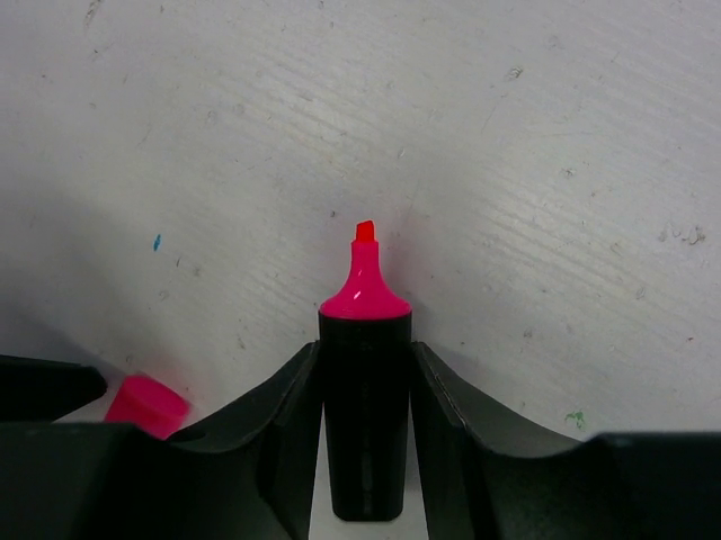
How far does the camera sit from the spot at pixel (44,100)?
approx. 0.158 meters
Now find how far the pink pen near (363,439) is from the spot at pixel (350,77).
approx. 0.113 meters
What is the true 3D distance from the spot at pixel (543,413) to the spot at pixel (471,141)?
approx. 0.093 meters
Report the depth value at the pink pen near (363,439).
approx. 0.130 meters
how far the spot at pixel (162,245) from the spot at pixel (455,264)
approx. 0.104 meters
Camera distance of the spot at pixel (455,264)?
approx. 0.146 meters
Is distance camera to the spot at pixel (471,141) smaller than 0.1 meters?
nope
nearer the camera? the spot at pixel (650,127) or the spot at pixel (162,245)
the spot at pixel (650,127)
